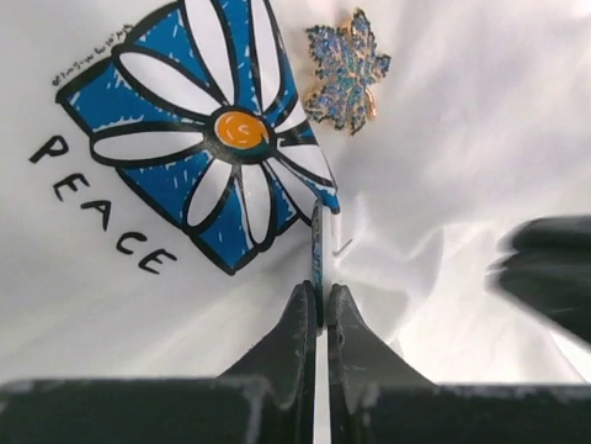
Prompt: Depth comparison between the spot at x=92, y=98 and the garment seen at x=510, y=101: which is farther?
Response: The garment seen at x=510, y=101 sits farther back.

Prompt: What's the camera depth reading for the spot at x=499, y=70?
Response: Roughly 0.192 m.

Prompt: What depth would a depth sensor at the camera report for the spot at x=569, y=53?
Response: It's about 0.204 m away.

Prompt: Let me know the depth of the spot at x=35, y=263.
Response: Roughly 0.134 m.

Prompt: Camera-wise, the spot at x=309, y=75 or the spot at x=581, y=85, which is closer?
Response: The closer one is the spot at x=309, y=75.

Prompt: Camera-to-spot at x=169, y=292 range?
Response: Maybe 0.152 m.

Prompt: Estimate the real-world distance between the spot at x=499, y=70 and the garment seen at x=510, y=101.
Response: It comes to 0.014 m.

